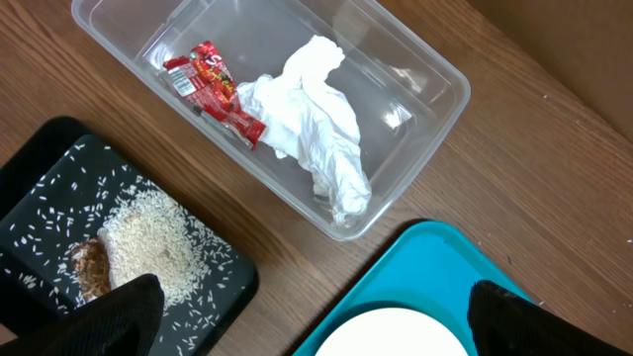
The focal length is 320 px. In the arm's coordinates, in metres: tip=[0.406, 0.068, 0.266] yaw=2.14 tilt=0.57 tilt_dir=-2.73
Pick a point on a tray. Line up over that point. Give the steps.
Tray: at (422, 277)
Spot straight below the gripper: (291, 235)
Gap right in the picture ≈ 0.151 m
Gap up in the picture ≈ -0.048 m
Picture right, in the arm's axes = (cos(yaw), sin(yaw)) = (cos(2.14), sin(2.14)) = (-0.539, 0.842)
Picture up, in the arm's axes = (-sin(yaw), cos(yaw)) = (-0.842, -0.539)
Move = gap right × picture right + gap up × picture up = 0.151 × (-0.539, 0.842) + (-0.048) × (-0.842, -0.539) = (-0.041, 0.153) m
New position = tip + move = (0.406, 0.068) + (-0.041, 0.153) = (0.365, 0.221) m
Length of the move = √((-0.041)² + 0.153²) = 0.158 m
Already lined up (within 0.02 m)? 0.158 ≥ 0.02, so no
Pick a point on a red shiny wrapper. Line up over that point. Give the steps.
Red shiny wrapper: at (199, 73)
Spot straight below the gripper: (291, 235)
Gap right in the picture ≈ -0.103 m
Gap up in the picture ≈ 0.171 m
Picture right, in the arm's axes = (cos(yaw), sin(yaw)) = (cos(2.14), sin(2.14)) = (-0.539, 0.842)
Picture up, in the arm's axes = (-sin(yaw), cos(yaw)) = (-0.842, -0.539)
Move = gap right × picture right + gap up × picture up = -0.103 × (-0.539, 0.842) + 0.171 × (-0.842, -0.539) = (-0.088, -0.179) m
New position = tip + move = (0.406, 0.068) + (-0.088, -0.179) = (0.318, -0.111) m
Length of the move = √((-0.088)² + (-0.179)²) = 0.199 m
Already lined up (within 0.02 m)? 0.199 ≥ 0.02, so no
